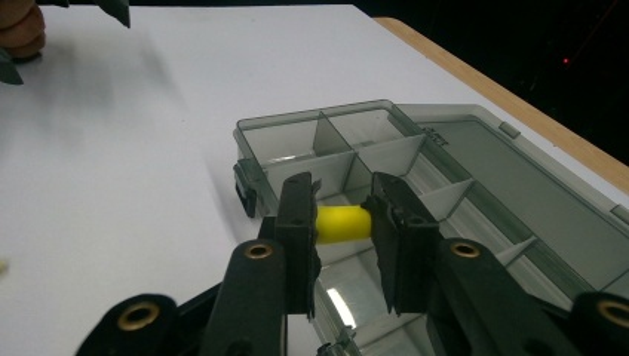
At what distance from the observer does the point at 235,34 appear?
1.346 ft

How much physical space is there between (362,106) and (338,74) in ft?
0.449

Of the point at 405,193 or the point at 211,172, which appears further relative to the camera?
the point at 211,172

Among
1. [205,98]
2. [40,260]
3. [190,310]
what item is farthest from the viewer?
[205,98]

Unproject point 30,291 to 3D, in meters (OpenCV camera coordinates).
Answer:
(-0.142, 0.057, 0.161)

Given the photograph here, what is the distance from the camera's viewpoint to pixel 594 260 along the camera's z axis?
23.1 centimetres

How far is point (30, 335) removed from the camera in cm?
14.8

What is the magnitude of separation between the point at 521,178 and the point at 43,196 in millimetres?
366

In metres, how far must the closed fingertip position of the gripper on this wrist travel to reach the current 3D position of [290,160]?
0.146

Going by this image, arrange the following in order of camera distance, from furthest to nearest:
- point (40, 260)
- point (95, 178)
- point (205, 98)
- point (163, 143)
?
point (205, 98)
point (163, 143)
point (95, 178)
point (40, 260)

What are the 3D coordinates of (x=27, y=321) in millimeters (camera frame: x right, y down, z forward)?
(-135, 68, 152)

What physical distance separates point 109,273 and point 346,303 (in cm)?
13.0

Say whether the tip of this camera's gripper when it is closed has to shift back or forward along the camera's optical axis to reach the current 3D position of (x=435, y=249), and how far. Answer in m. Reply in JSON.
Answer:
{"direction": "back", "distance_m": 0.040}

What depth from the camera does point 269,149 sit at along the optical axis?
0.237 m

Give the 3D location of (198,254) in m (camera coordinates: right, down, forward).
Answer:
(-0.068, 0.045, 0.189)

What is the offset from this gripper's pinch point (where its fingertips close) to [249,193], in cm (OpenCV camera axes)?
(-4.7, 0.3, 7.9)

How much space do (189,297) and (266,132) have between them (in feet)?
0.377

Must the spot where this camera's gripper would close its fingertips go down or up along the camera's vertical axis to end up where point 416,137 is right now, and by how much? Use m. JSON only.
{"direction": "up", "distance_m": 0.036}

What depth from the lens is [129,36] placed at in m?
0.364

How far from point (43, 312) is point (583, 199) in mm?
385

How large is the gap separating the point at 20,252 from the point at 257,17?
0.404 metres

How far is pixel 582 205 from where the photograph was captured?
27.1 centimetres

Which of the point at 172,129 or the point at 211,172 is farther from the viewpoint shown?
the point at 172,129

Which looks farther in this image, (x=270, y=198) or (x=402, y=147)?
(x=402, y=147)

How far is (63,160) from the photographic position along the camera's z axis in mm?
224

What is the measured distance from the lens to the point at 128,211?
203 mm

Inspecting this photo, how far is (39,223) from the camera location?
0.188 metres
